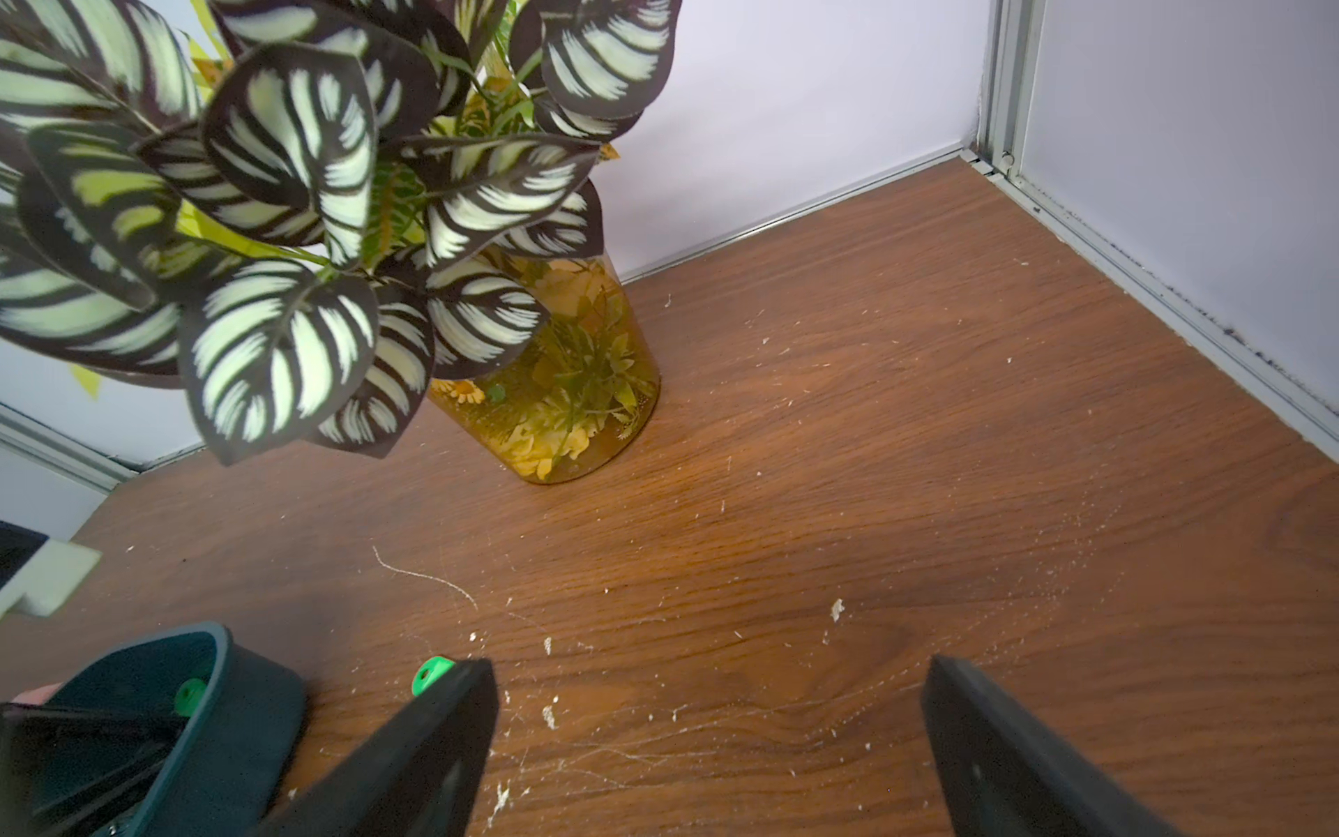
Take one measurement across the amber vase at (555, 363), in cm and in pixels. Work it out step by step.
Physical size ≈ 15.9 cm
Edges: (510, 468), (603, 257)
Size in pixels = √((603 − 510)² + (468 − 257)²) = 231 px
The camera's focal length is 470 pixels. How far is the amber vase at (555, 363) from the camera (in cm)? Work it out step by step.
Depth = focal length × physical size ÷ size in pixels = 470 × 15.9 ÷ 231 = 32.4 cm
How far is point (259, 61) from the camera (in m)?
0.116
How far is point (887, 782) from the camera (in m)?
0.188
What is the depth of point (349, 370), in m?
0.135
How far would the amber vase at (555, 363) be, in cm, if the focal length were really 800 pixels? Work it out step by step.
Depth = focal length × physical size ÷ size in pixels = 800 × 15.9 ÷ 231 = 55.1 cm
